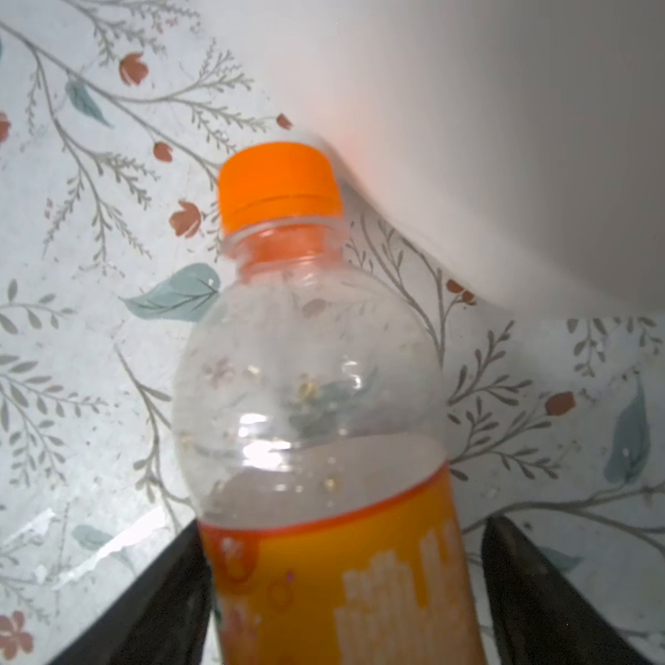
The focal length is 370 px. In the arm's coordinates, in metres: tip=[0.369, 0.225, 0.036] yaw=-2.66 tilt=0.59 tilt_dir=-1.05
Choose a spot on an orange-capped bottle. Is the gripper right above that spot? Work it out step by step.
Orange-capped bottle: at (351, 599)
Where the gripper would land: (348, 536)
Offset right in the picture ~ 0.002 m
Offset up in the picture ~ 0.004 m
Picture right, in the arm's axes = (cos(yaw), sin(yaw)) = (cos(-2.66), sin(-2.66)) = (-0.886, -0.463)
Picture up, in the arm's axes = (-sin(yaw), cos(yaw)) = (0.463, -0.886)
Move = offset right * picture right + offset up * picture up = 0.002 * (-0.886, -0.463) + 0.004 * (0.463, -0.886) = (0.000, -0.004) m
Goal = tip + move = (0.369, 0.225) + (0.000, -0.004) = (0.369, 0.221) m
Length of the move = sqrt(0.000**2 + (-0.004)**2) = 0.004 m
Lined up (within 0.02 m)? 0.004 < 0.02, so yes
